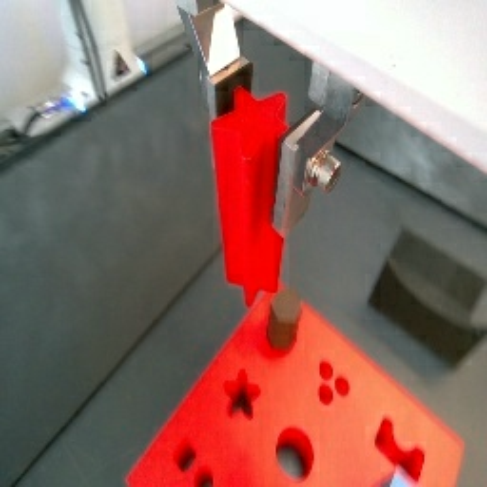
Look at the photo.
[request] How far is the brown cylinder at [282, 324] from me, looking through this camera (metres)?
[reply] 0.301 m.
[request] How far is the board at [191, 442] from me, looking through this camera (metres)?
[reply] 0.289 m.
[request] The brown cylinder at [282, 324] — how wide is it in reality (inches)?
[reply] 1.2 in.
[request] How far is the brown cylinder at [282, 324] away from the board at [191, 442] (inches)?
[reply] 4.9 in.
